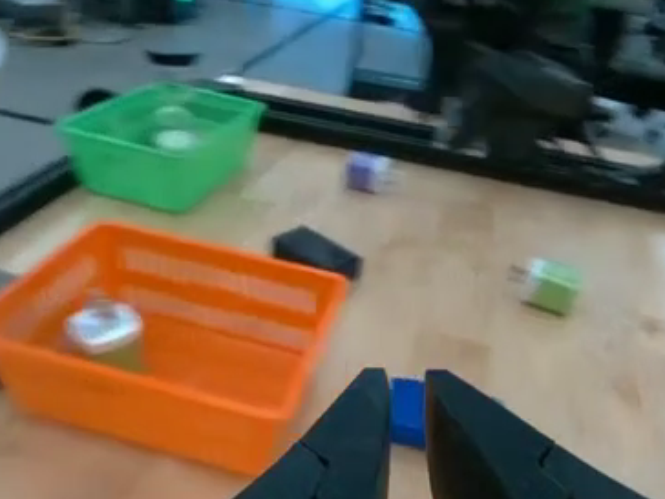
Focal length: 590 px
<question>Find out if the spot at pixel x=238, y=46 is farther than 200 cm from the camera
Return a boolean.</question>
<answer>true</answer>
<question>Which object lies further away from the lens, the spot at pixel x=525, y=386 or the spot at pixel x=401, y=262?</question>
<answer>the spot at pixel x=401, y=262</answer>
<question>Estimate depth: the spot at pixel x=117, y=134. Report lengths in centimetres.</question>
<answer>about 51.7 cm</answer>
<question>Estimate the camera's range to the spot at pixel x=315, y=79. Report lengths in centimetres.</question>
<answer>about 324.8 cm</answer>
